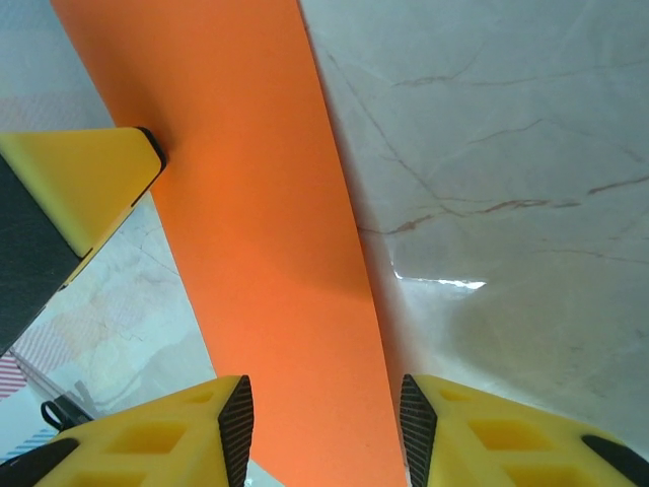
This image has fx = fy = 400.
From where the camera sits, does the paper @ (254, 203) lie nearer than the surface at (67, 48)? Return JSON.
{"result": true}
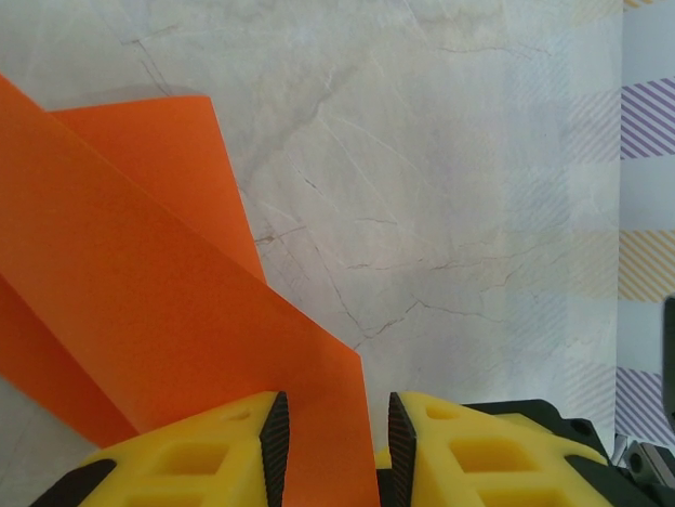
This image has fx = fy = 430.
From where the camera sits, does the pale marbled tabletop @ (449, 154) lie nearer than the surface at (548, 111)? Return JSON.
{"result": true}
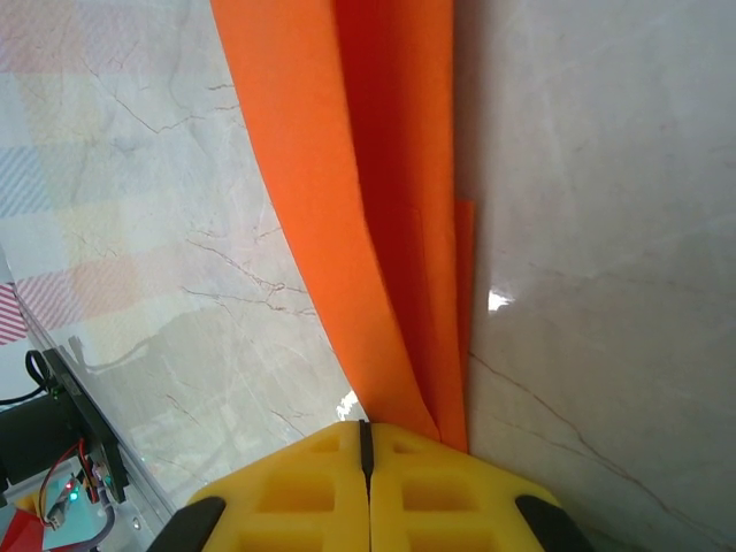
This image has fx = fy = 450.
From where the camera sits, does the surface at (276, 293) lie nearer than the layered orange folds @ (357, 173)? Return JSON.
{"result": false}
